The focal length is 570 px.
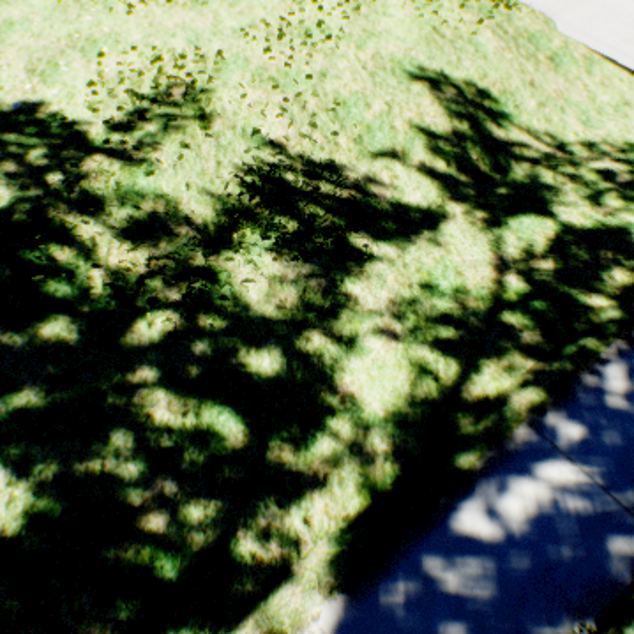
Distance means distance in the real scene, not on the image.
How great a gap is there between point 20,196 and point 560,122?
6958mm

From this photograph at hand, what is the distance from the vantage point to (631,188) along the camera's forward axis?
6.92 m

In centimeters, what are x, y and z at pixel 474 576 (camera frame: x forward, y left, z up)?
(413, -105, -170)

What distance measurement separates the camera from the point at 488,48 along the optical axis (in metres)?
7.98

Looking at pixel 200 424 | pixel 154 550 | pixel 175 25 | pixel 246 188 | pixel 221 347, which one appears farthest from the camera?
pixel 175 25

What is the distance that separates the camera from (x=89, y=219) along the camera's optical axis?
565 cm

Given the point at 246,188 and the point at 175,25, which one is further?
the point at 175,25

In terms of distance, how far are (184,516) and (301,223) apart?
3028mm

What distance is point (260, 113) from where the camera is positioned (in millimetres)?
6628

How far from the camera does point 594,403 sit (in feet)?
16.2

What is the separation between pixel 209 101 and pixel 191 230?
185cm

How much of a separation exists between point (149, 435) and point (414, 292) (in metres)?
2.81

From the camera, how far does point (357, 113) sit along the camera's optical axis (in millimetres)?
6907

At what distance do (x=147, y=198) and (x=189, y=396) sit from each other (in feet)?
7.42

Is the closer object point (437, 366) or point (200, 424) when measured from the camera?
point (200, 424)

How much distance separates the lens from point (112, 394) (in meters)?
4.89

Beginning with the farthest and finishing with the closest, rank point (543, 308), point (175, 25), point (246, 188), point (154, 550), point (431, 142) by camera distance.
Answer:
point (175, 25), point (431, 142), point (246, 188), point (543, 308), point (154, 550)

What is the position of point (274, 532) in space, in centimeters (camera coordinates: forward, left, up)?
(435, 31, -150)

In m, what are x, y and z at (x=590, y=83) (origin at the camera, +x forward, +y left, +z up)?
(8.26, -4.20, 3.59)

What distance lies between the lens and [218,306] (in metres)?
5.35

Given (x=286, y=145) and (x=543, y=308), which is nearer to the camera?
(x=543, y=308)

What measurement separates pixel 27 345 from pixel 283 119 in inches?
149

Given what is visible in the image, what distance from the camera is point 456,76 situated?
748 centimetres
